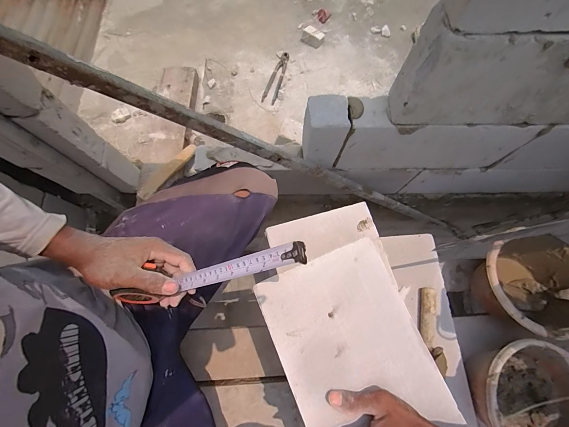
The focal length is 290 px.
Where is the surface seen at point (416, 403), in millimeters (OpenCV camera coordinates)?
(179, 258, 398)

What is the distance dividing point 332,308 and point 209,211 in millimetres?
245

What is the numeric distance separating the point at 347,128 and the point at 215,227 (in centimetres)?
32.3

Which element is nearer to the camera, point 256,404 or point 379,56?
point 256,404

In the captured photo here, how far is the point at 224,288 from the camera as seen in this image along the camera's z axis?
0.792m

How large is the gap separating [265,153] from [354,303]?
1.069ft

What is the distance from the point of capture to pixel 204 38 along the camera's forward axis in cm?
114.5

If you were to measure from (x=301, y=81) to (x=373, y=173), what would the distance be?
514 millimetres

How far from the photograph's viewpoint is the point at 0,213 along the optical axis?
0.317m

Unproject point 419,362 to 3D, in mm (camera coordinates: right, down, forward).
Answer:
(188, 208, 411)

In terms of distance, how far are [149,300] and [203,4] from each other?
1220mm

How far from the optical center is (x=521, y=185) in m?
0.880

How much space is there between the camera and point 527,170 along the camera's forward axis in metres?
0.777

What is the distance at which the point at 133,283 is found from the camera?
34.6 centimetres

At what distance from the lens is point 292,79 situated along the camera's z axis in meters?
1.081

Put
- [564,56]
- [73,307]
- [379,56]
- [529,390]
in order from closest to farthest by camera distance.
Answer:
[73,307]
[564,56]
[529,390]
[379,56]

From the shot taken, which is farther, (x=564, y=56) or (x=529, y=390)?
(x=529, y=390)

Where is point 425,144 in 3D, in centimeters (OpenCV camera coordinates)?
(30.6, -15.1, 64.0)

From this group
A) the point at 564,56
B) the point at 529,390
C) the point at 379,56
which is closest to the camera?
the point at 564,56

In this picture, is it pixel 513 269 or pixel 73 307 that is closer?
pixel 73 307

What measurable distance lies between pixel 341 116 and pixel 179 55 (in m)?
0.888

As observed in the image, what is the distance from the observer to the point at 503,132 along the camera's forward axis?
592mm

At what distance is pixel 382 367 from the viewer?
411mm
